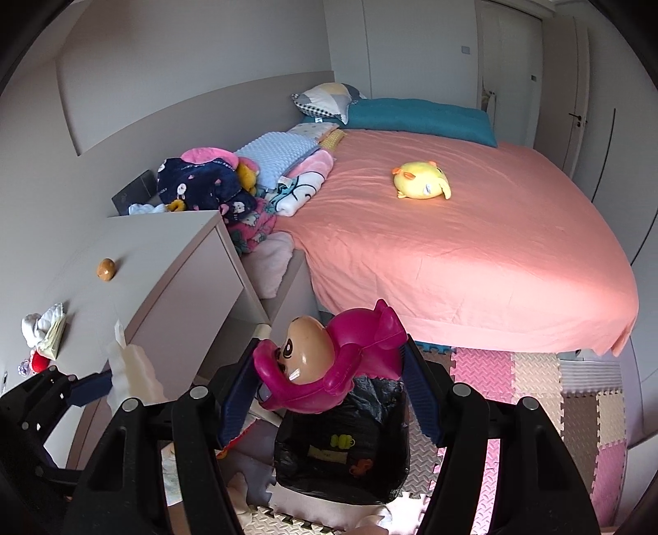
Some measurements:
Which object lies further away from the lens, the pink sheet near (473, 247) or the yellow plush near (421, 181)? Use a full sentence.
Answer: Comparing how far the pink sheet near (473, 247) and the yellow plush near (421, 181) are from the camera, the farther is the yellow plush.
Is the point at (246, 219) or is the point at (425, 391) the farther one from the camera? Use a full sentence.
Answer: Between the point at (425, 391) and the point at (246, 219), the one that lies farther from the camera is the point at (246, 219).
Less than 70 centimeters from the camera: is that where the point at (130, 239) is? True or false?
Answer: True
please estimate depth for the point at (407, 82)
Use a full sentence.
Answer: The estimated depth of the point at (407, 82) from the camera is 195.9 centimeters.
